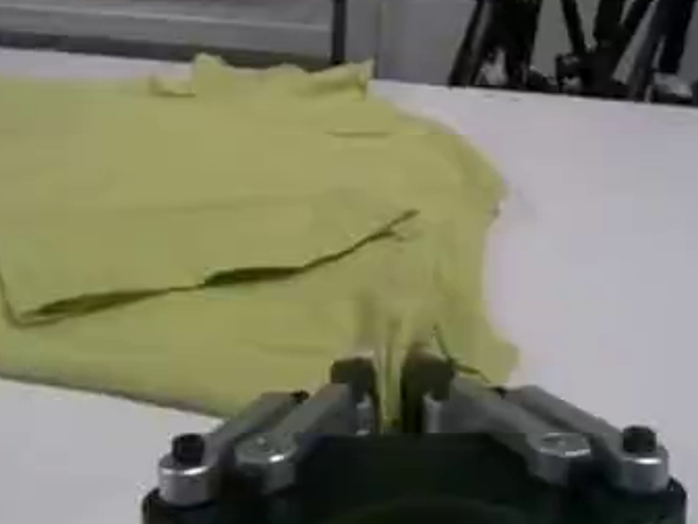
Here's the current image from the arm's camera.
The picture puts the shirt near <98, 210> at a depth of 32.0 cm.
The segment joining the shirt near <98, 210> and the spot at pixel <125, 162> has a length of 6.3 cm.
The camera sees the spot at pixel <415, 17> at a depth of 138.1 cm.
Measured in 3D, the distance from the spot at pixel <415, 17> to the spot at pixel <603, 96> is 49.4 cm.
Seen from the camera, the spot at pixel <537, 183> lies at a depth of 37.4 cm.
The estimated depth of the spot at pixel <239, 21> from the camera is 97.3 cm.
The nearer to the camera, of the spot at pixel <259, 375> and the spot at pixel <125, 162>, is the spot at pixel <259, 375>.
